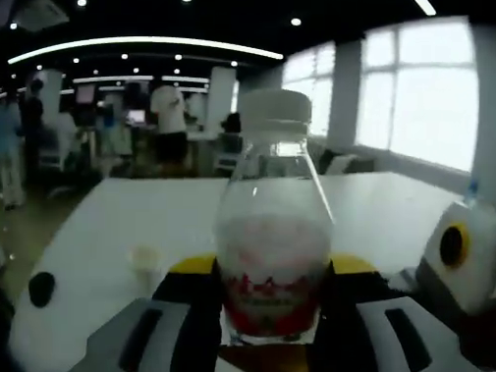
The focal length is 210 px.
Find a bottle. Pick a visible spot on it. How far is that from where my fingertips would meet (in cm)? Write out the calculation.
Where the fingertips would meet: at (266, 246), depth: about 12.4 cm
Bottle: at (274, 223), depth: about 7.7 cm
Ahead = object depth - fingertip depth = 7.7 - 12.4 = -4.7 cm
Right of the fingertips: about 0.4 cm
Down from the fingertips: about -2.9 cm
Total distance = sqrt(ahead^2 + right^2 + down^2) = sqrt((-4.7)^2 + 0.4^2 + (-2.9)^2) = 5.5 cm
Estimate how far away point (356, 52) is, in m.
2.622
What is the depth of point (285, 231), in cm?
7.7
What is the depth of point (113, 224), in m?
0.504
